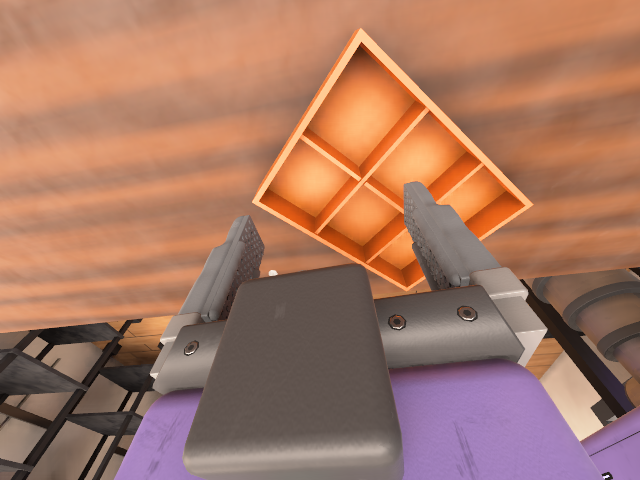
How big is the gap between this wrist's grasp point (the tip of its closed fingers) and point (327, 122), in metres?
0.08

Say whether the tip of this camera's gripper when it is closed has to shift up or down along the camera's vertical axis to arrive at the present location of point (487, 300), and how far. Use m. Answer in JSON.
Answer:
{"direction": "down", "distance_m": 0.030}

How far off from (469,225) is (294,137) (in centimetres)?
17.7

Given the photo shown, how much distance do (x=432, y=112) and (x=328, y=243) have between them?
0.406 ft

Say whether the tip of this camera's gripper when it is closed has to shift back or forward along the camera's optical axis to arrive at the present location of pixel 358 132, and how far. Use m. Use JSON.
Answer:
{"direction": "forward", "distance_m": 0.029}

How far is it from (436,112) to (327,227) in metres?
0.13

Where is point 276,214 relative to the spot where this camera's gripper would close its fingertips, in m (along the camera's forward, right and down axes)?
(0.045, -0.041, -0.007)

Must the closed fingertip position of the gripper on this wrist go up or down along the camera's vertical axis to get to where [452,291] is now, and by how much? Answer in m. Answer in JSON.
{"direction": "down", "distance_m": 0.029}

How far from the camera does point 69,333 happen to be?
4.704 ft

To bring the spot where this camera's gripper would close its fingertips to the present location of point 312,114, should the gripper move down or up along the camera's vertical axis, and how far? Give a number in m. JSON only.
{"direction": "up", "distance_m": 0.066}

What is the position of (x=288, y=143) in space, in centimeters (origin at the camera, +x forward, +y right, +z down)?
(16.7, -2.1, -6.6)

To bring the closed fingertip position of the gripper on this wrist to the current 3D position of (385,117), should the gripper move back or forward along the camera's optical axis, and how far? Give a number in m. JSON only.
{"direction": "forward", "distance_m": 0.022}

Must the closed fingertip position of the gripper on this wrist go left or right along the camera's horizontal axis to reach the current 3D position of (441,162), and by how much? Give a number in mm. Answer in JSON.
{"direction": "right", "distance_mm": 94}

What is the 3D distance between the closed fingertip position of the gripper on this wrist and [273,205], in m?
0.07

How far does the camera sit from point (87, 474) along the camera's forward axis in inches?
68.57

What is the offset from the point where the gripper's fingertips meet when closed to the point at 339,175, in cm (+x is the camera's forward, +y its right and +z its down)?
(5.0, 1.2, -4.1)

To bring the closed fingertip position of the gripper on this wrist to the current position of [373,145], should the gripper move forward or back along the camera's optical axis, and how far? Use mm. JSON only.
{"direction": "forward", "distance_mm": 34}

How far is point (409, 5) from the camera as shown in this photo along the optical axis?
0.479 ft

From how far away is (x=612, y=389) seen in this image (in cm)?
91.9

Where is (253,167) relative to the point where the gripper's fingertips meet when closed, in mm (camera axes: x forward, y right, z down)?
(53, -62, -48)
